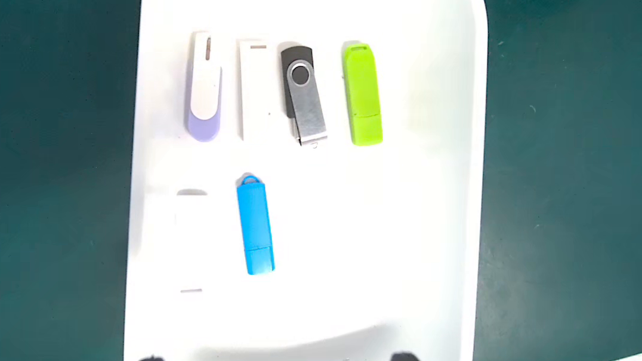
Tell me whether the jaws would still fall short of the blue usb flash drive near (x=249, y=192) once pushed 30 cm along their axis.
No.

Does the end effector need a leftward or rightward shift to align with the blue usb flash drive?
Left.

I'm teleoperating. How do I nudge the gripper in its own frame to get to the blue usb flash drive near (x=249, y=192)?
1.9 cm left, 5.6 cm down, 13.4 cm forward.

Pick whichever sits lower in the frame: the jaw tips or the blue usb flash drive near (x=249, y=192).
The jaw tips.

